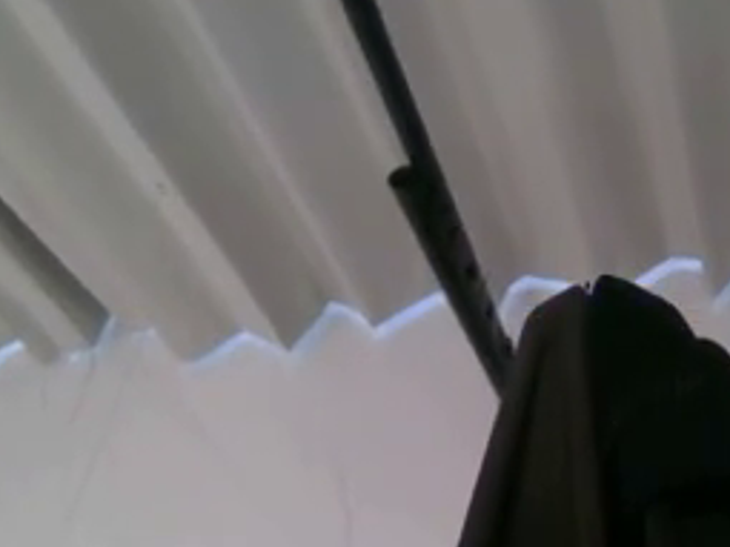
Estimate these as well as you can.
<question>Does the camera see the spot at pixel (x=519, y=27) at a greater distance than the spot at pixel (x=184, y=127)? Answer yes or no.</question>
<answer>No.</answer>
<question>What's the range from the camera to the spot at pixel (x=439, y=38), in meters?</question>
<answer>1.26 meters.</answer>
<question>What's the camera depth reading for the spot at pixel (x=344, y=505), in meters?</question>
<answer>1.42 meters.</answer>
<question>Is the spot at pixel (x=270, y=419) nearer the camera than the spot at pixel (x=671, y=95) is? Answer yes or no.</question>
<answer>No.</answer>
<question>Find the depth of the spot at pixel (x=35, y=499). Answer in meters.</question>
<answer>1.68 meters.</answer>
<question>Quick check: how far is the spot at pixel (x=671, y=95) from the spot at pixel (x=519, y=27), in meters?</question>
<answer>0.22 meters.</answer>
